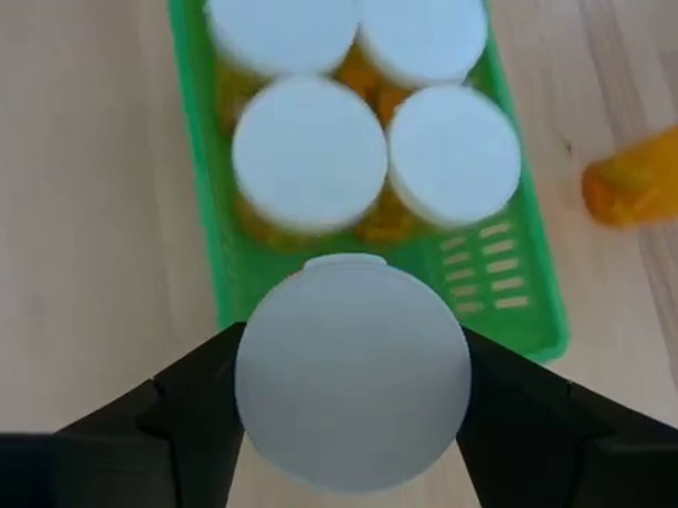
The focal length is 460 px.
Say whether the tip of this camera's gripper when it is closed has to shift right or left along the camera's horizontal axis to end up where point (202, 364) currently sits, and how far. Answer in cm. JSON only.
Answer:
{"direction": "left", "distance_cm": 2.5}

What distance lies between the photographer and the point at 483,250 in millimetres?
182

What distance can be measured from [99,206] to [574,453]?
0.183 metres

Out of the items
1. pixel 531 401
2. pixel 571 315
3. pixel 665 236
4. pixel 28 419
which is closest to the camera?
pixel 531 401

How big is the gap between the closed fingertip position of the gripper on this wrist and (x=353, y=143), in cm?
6.2

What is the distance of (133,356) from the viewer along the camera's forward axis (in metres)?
0.175

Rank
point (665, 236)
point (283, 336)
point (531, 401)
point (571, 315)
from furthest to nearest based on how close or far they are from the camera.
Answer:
point (665, 236), point (571, 315), point (283, 336), point (531, 401)

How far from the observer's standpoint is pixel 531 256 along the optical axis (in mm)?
164

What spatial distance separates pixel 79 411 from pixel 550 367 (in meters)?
0.208

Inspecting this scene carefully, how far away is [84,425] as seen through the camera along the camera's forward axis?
0.059 metres

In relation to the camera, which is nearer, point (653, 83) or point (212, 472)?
point (212, 472)

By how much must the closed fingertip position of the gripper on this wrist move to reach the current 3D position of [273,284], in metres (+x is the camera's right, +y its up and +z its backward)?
(-0.029, 0.007, -0.081)

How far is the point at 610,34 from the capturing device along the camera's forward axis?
0.885 ft

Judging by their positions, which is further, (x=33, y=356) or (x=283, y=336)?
(x=33, y=356)

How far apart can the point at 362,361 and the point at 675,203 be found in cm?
19.1

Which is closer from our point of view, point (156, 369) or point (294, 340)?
point (294, 340)

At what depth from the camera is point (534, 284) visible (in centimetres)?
16.3

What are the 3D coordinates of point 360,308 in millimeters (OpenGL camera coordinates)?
(4, -10, -88)

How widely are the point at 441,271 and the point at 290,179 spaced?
95 millimetres

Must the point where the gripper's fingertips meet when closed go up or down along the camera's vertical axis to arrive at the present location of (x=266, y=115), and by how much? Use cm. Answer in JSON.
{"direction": "up", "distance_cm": 6.1}

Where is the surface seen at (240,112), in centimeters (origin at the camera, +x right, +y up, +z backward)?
(-3.2, 4.6, -14.5)

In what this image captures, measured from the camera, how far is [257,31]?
0.449ft

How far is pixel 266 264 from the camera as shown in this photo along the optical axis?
0.188m

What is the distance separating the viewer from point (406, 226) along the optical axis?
15.8 centimetres

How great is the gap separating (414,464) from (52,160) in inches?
7.03

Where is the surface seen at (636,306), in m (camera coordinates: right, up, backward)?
(0.151, -0.027, -0.244)

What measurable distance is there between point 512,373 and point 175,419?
0.052 meters
